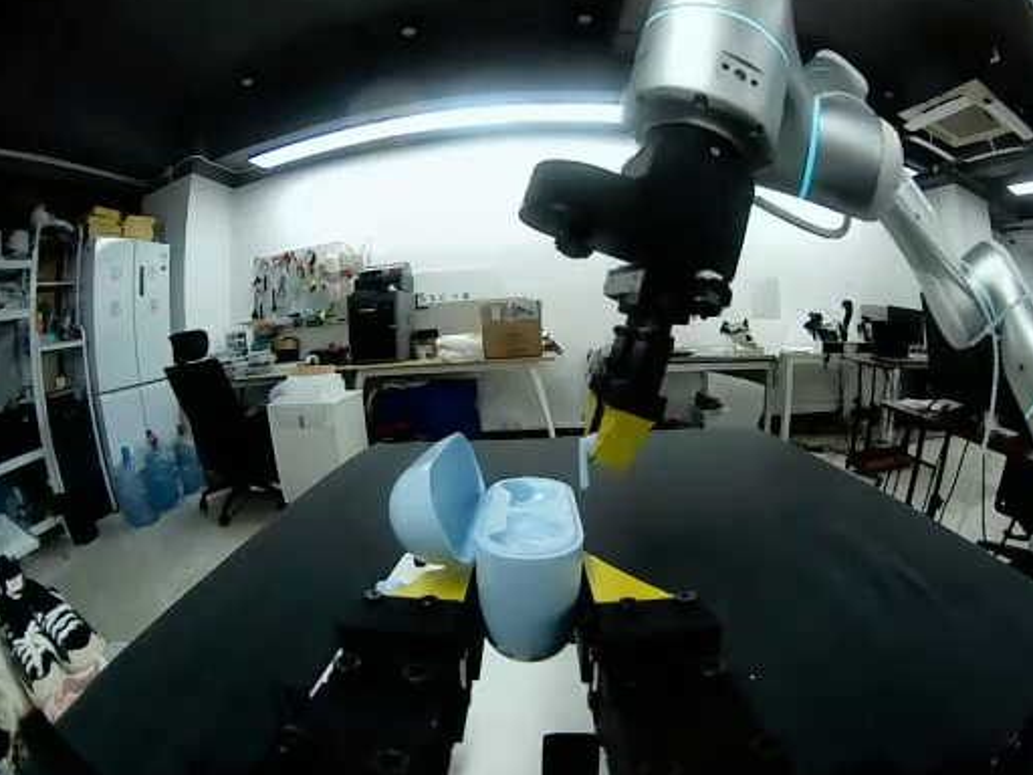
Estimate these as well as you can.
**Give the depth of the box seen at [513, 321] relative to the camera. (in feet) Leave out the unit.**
8.1

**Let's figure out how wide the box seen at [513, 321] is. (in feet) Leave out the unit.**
1.1

